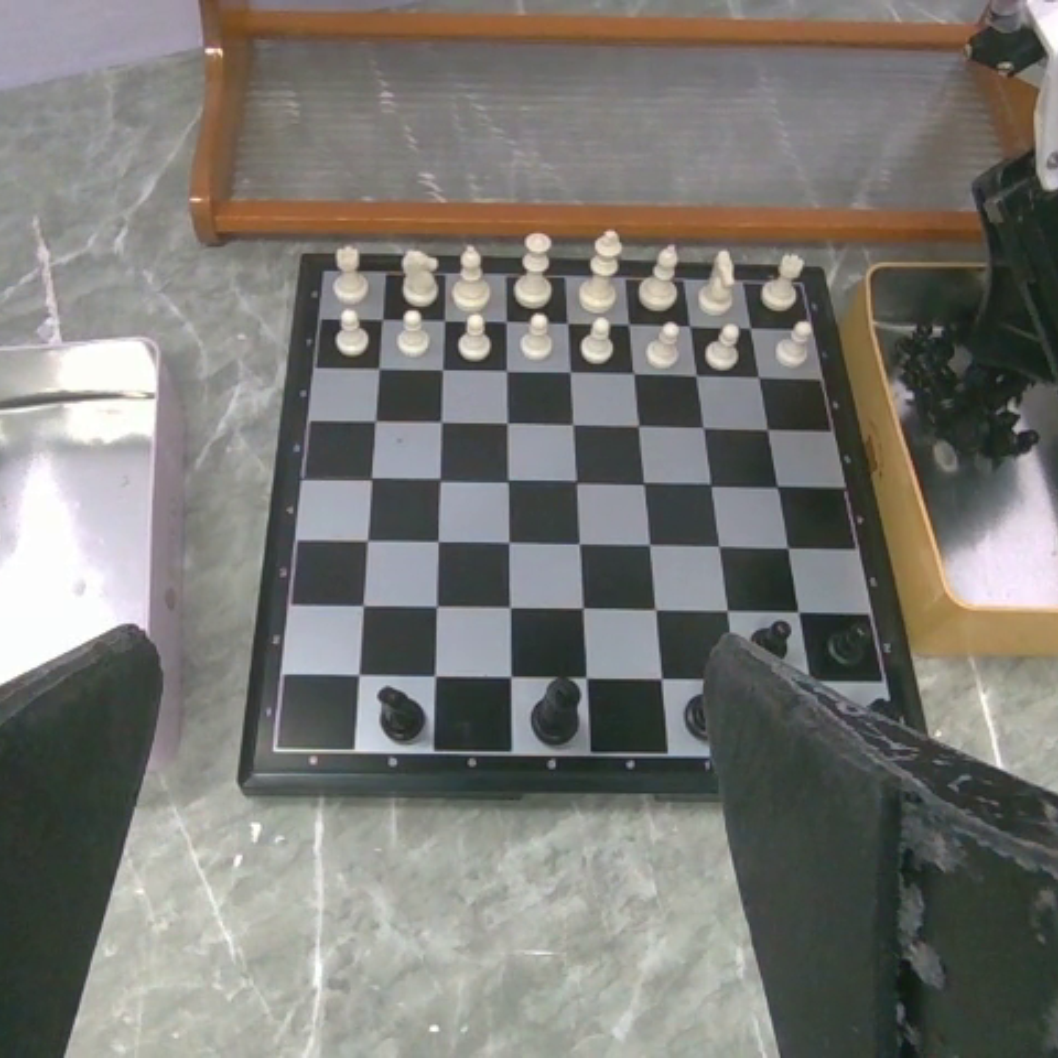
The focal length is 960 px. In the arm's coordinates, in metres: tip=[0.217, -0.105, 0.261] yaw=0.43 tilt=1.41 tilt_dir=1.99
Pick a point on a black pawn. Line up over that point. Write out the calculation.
Black pawn: at (556, 710)
Spot straight below the gripper: (427, 902)
Error right in the picture ≈ 0.046 m
Error up in the picture ≈ 0.059 m
Picture right, in the arm's axes = (cos(yaw), sin(yaw)) = (cos(0.43), sin(0.43)) = (0.909, 0.417)
Picture up, in the arm's axes = (-sin(yaw), cos(yaw)) = (-0.417, 0.909)
Move = error right × picture right + error up × picture up = 0.046 × (0.909, 0.417) + 0.059 × (-0.417, 0.909) = (0.017, 0.073) m
New position = tip + move = (0.217, -0.105) + (0.017, 0.073) = (0.234, -0.032) m
Length of the move = √(0.017² + 0.073²) = 0.075 m
Lined up before the move (within 0.02 m)? 0.075 ≥ 0.02, so no
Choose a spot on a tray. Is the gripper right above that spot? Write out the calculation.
Tray: at (25, 538)
Spot straight below the gripper: (427, 902)
Error right in the picture ≈ -0.192 m
Error up in the picture ≈ 0.156 m
Picture right, in the arm's axes = (cos(yaw), sin(yaw)) = (cos(0.43), sin(0.43)) = (0.909, 0.417)
Picture up, in the arm's axes = (-sin(yaw), cos(yaw)) = (-0.417, 0.909)
Move = error right × picture right + error up × picture up = -0.192 × (0.909, 0.417) + 0.156 × (-0.417, 0.909) = (-0.240, 0.062) m
New position = tip + move = (0.217, -0.105) + (-0.240, 0.062) = (-0.023, -0.043) m
Length of the move = √((-0.240)² + 0.062²) = 0.248 m
Lined up (within 0.02 m)? 0.248 ≥ 0.02, so no
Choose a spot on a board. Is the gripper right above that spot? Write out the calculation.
Board: at (549, 516)
Spot straight below the gripper: (427, 902)
Error right in the picture ≈ 0.050 m
Error up in the picture ≈ 0.164 m
Picture right, in the arm's axes = (cos(yaw), sin(yaw)) = (cos(0.43), sin(0.43)) = (0.909, 0.417)
Picture up, in the arm's axes = (-sin(yaw), cos(yaw)) = (-0.417, 0.909)
Move = error right × picture right + error up × picture up = 0.050 × (0.909, 0.417) + 0.164 × (-0.417, 0.909) = (-0.023, 0.170) m
New position = tip + move = (0.217, -0.105) + (-0.023, 0.170) = (0.194, 0.065) m
Length of the move = √((-0.023)² + 0.170²) = 0.172 m
Lined up (within 0.02 m)? 0.172 ≥ 0.02, so no
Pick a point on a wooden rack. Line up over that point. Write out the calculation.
Wooden rack: at (225, 219)
Spot straight below the gripper: (427, 902)
Error right in the picture ≈ -0.120 m
Error up in the picture ≈ 0.341 m
Picture right, in the arm's axes = (cos(yaw), sin(yaw)) = (cos(0.43), sin(0.43)) = (0.909, 0.417)
Picture up, in the arm's axes = (-sin(yaw), cos(yaw)) = (-0.417, 0.909)
Move = error right × picture right + error up × picture up = -0.120 × (0.909, 0.417) + 0.341 × (-0.417, 0.909) = (-0.251, 0.260) m
New position = tip + move = (0.217, -0.105) + (-0.251, 0.260) = (-0.034, 0.155) m
Length of the move = √((-0.251)² + 0.260²) = 0.361 m
Lined up before the move (within 0.02 m)? 0.361 ≥ 0.02, so no
